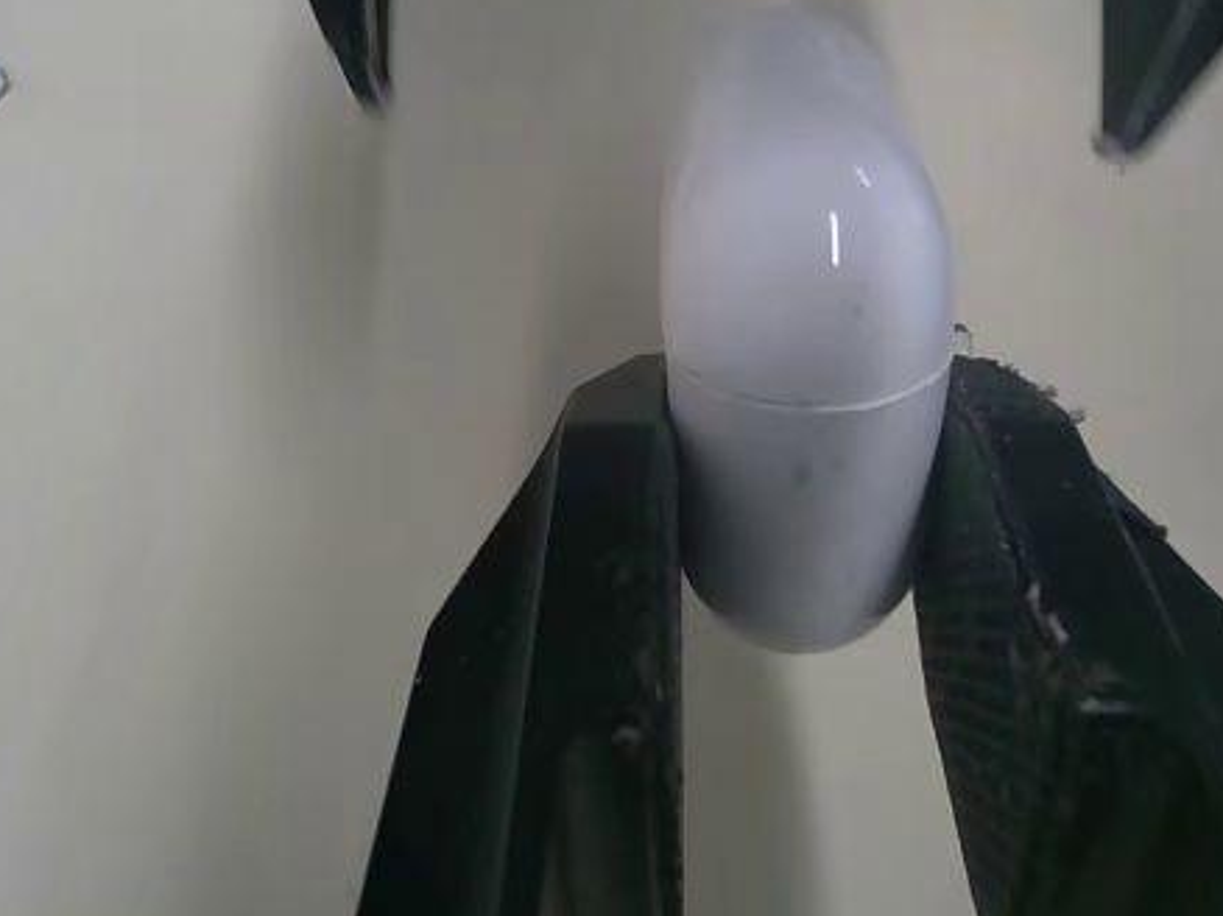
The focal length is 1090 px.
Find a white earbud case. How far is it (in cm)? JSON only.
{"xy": [808, 356], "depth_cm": 6.9}
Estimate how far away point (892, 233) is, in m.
0.070
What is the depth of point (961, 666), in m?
0.072
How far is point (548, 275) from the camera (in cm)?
16.9
